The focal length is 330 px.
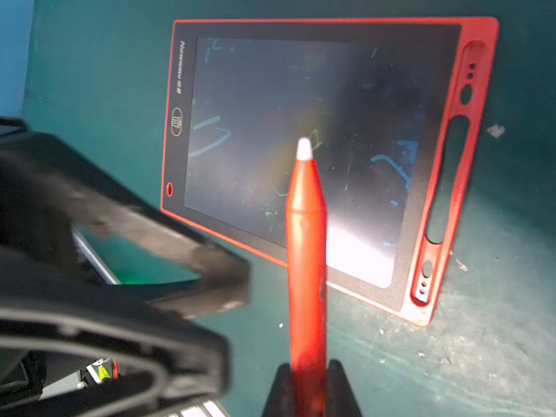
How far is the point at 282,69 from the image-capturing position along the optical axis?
0.690 ft

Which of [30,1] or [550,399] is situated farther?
[30,1]

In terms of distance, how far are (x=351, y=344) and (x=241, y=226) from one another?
104 mm

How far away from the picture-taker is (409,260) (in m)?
0.17

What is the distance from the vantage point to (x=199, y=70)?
0.827 ft

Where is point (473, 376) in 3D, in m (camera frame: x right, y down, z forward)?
(0.099, 0.079, 0.163)

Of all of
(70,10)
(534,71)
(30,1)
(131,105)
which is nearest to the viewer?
(534,71)

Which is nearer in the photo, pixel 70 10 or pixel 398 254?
pixel 398 254

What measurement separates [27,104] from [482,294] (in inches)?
20.53

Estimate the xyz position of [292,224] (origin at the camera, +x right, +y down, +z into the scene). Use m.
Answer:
(0.004, 0.003, 0.079)

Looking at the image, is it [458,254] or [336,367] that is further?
[458,254]

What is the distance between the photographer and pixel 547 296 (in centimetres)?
14.2

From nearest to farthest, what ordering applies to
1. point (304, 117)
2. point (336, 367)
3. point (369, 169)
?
point (336, 367) → point (369, 169) → point (304, 117)

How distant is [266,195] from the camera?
226 mm

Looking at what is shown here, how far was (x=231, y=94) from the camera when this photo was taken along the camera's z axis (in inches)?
9.31

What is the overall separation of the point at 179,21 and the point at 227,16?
0.05 m

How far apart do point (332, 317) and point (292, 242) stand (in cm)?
14.2

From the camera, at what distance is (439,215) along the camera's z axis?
16.5 centimetres

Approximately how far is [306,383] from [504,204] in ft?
0.41

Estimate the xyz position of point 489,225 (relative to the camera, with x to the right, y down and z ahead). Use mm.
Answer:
(102, 7, 153)

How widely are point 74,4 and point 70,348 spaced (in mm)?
389

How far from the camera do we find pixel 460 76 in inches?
6.00

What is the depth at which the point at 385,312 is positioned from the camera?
18.7cm
